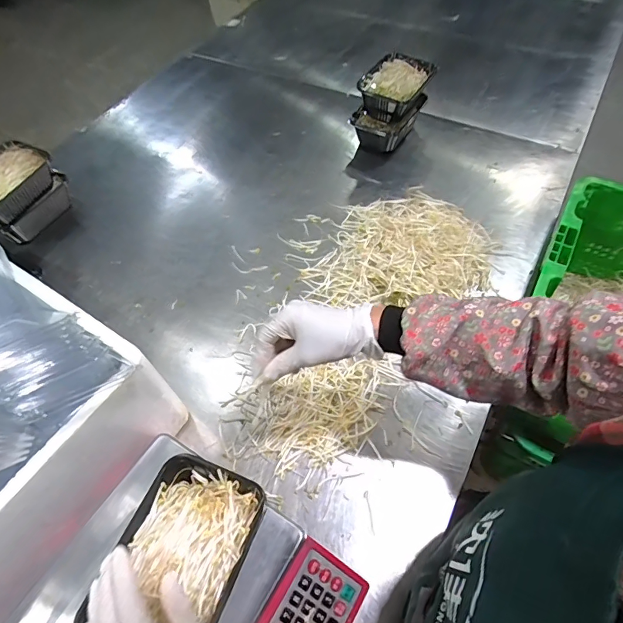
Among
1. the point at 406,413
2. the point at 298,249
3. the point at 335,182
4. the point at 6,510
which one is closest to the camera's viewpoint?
the point at 6,510

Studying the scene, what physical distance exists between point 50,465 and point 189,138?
0.879m

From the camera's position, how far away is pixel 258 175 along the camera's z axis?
957 millimetres

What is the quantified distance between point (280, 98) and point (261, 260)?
63.4 cm

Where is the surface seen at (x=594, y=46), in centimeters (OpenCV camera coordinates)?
(80.2, -75.0, 121.4)

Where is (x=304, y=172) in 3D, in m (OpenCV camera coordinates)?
(-0.016, -0.313, 0.963)

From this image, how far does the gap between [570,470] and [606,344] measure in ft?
0.338

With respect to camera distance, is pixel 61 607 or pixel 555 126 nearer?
pixel 61 607

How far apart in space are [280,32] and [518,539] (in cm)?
151.9

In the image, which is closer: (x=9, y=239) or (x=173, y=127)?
(x=9, y=239)

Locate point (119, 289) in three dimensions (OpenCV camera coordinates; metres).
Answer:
(-0.362, -0.042, 0.809)

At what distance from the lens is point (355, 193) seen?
0.936 metres

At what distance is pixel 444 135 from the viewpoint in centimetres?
102.3

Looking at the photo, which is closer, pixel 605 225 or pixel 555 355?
pixel 555 355

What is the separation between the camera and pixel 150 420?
0.566 meters

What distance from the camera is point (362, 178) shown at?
3.110ft

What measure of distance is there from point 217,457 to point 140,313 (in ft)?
1.003

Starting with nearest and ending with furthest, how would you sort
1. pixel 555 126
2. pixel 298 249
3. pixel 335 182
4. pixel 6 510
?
pixel 6 510 < pixel 298 249 < pixel 335 182 < pixel 555 126

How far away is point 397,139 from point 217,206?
0.428 m

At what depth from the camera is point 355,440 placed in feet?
2.041

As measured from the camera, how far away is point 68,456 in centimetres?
47.1

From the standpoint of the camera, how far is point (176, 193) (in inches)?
37.18

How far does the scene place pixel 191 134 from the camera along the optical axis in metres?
1.096
